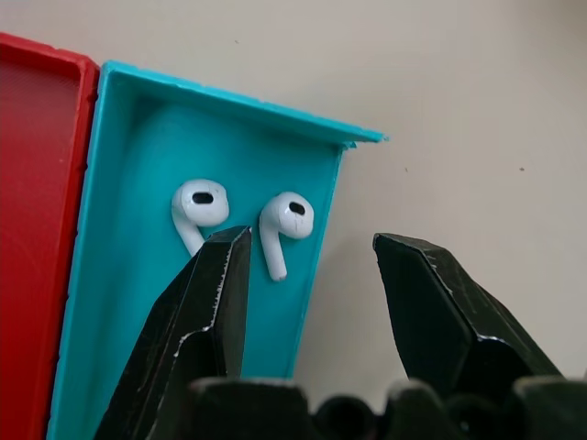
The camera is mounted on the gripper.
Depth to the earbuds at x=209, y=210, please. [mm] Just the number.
112
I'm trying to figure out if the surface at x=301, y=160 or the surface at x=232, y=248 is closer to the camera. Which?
surface at x=232, y=248
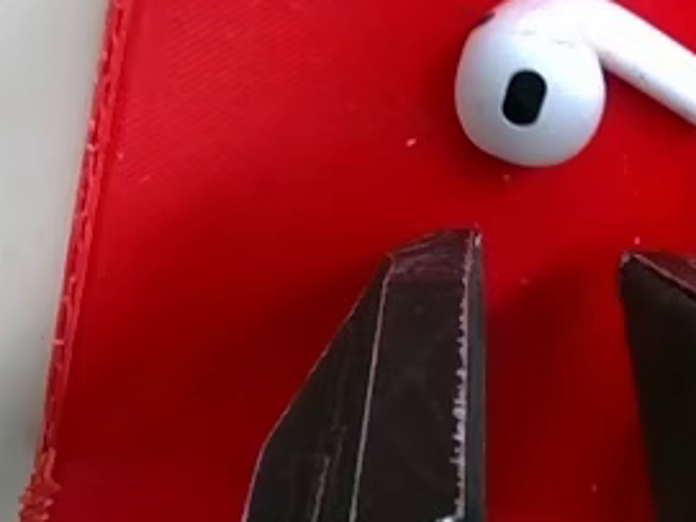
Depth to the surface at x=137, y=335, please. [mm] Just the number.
107
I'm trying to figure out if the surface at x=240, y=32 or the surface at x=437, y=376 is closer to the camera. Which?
surface at x=437, y=376
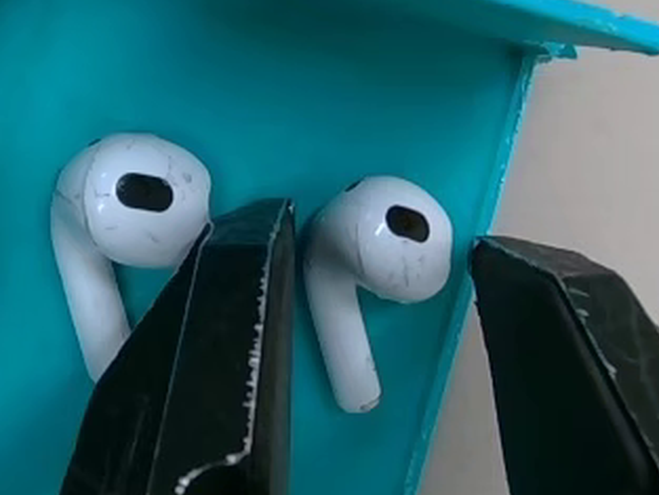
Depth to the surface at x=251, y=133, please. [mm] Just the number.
102
